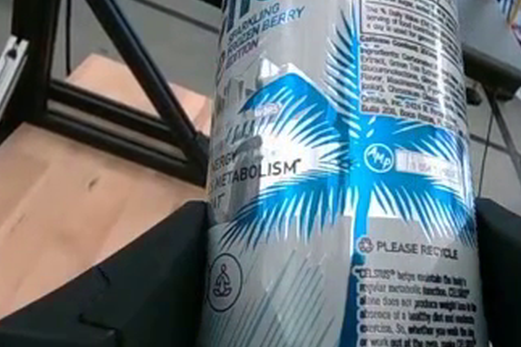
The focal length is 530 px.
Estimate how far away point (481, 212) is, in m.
0.10
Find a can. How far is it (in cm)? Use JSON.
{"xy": [342, 318], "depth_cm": 7.4}
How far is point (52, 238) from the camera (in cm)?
49.7
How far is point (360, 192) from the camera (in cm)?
8.1
